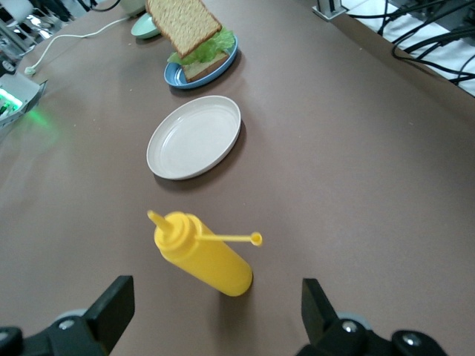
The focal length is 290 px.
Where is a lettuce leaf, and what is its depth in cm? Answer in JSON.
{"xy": [221, 41], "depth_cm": 66.9}
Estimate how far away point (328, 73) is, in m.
0.52
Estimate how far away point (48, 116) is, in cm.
92.6
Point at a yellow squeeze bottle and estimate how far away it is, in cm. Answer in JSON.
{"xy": [187, 244], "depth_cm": 25.4}
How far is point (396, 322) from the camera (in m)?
0.28
